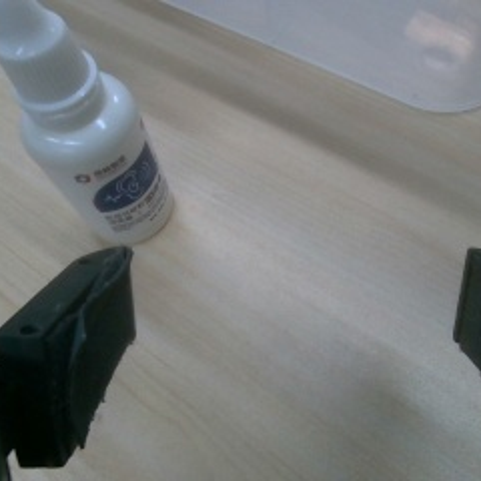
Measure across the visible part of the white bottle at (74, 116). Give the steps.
Physical span: about 2.8 cm
Edges: (23, 137), (129, 95)
Span in pixels = sqrt((129 - 23)^2 + (137 - 95)^2) = 114 px
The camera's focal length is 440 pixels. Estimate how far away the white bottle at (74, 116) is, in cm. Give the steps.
Distance from the camera = focal length * physical span / span in pixels = 440 * 2.8 / 114 = 10.8 cm
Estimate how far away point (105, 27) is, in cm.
19.5
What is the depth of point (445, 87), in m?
0.171
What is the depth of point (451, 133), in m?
0.162
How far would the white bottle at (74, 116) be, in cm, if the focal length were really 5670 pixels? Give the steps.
Distance from the camera = focal length * physical span / span in pixels = 5670 * 2.8 / 114 = 139.3 cm
